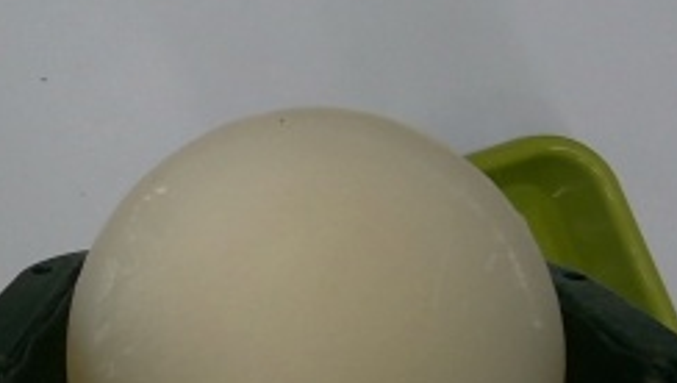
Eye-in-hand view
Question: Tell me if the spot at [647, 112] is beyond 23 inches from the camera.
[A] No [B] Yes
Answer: A

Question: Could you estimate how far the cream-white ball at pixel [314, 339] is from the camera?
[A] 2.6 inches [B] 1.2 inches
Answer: A

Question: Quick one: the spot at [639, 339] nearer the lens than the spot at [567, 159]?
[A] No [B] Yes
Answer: B

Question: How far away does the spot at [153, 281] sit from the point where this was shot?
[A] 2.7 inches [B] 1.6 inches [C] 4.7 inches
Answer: A

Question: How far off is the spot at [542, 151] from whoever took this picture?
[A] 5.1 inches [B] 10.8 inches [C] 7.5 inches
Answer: C

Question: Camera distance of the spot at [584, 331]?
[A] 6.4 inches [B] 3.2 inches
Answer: B

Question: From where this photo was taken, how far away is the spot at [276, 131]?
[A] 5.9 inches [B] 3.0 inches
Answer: B

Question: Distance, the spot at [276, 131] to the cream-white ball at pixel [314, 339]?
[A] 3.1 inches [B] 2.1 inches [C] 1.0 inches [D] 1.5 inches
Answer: C

